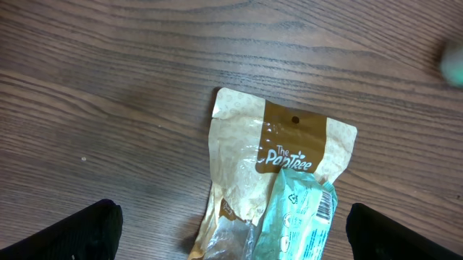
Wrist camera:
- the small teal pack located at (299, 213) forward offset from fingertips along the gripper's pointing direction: 3.1 inches.
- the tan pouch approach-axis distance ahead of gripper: 4.2 inches.
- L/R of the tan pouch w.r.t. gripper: Right.
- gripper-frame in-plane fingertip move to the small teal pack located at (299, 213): Right by 2.3 inches / down by 3.1 inches.
